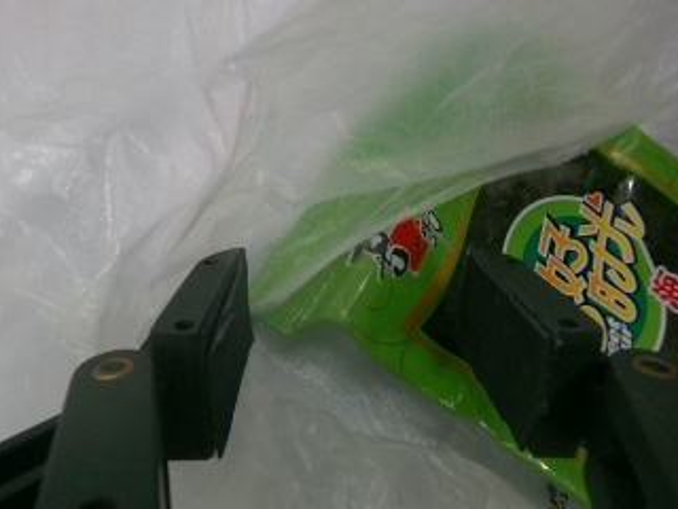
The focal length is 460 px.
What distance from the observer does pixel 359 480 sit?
0.340 ft

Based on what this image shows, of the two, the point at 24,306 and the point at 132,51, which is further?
the point at 132,51

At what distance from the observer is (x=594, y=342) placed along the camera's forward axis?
0.068 meters

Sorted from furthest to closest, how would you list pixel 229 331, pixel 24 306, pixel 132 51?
pixel 132 51
pixel 24 306
pixel 229 331

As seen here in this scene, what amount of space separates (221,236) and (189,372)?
44 millimetres

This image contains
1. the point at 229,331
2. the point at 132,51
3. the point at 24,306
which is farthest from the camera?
the point at 132,51

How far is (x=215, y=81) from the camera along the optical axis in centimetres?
13.2

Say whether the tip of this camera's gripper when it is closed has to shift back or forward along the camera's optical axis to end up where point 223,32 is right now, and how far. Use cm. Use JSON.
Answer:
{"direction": "forward", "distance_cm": 2.2}

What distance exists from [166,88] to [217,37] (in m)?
0.024

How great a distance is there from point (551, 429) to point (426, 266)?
0.037 meters

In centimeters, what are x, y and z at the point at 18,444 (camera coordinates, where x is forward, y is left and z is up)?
(5.8, 4.3, -2.5)

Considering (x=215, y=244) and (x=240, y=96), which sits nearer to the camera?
(x=215, y=244)

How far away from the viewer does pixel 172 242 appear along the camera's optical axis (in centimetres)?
11.7

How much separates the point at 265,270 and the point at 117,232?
0.043 m

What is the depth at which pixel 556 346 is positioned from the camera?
0.224 feet

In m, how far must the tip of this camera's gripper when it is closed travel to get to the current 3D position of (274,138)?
0.043

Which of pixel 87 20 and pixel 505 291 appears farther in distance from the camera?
pixel 87 20

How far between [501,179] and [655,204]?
0.062 m

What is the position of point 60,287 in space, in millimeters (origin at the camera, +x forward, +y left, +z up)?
(105, 66, -8)

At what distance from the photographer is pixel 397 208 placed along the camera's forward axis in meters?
0.100

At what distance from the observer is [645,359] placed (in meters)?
0.068

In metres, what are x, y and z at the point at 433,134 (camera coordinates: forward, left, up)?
(0.126, -0.025, 0.032)

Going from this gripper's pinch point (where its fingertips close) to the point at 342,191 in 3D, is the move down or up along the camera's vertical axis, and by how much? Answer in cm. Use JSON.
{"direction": "up", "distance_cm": 2.2}

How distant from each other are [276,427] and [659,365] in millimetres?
68

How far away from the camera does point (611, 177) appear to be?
13.7 cm

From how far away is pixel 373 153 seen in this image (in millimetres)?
117

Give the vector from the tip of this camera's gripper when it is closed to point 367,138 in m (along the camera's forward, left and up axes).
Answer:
(0.006, -0.005, 0.038)
